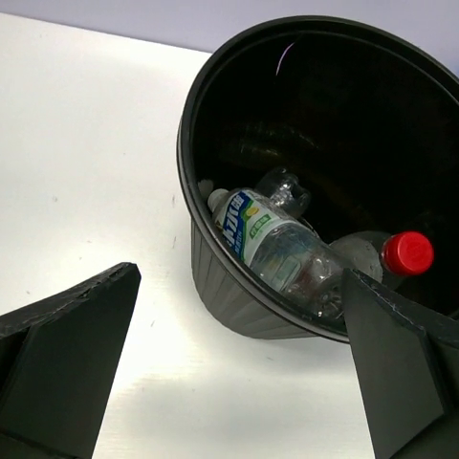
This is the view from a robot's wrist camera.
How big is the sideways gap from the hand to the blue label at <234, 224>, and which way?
1.1 cm left.
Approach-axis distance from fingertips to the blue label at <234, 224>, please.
13.9 cm.
